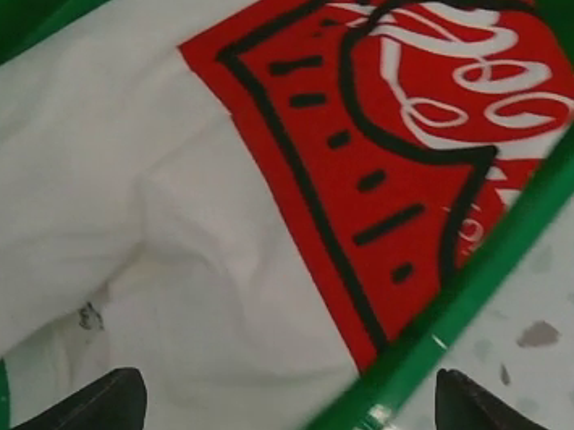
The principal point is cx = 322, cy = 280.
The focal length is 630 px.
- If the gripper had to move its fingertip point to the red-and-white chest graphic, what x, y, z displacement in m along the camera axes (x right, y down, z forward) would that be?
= [0.045, -0.109, 0.121]
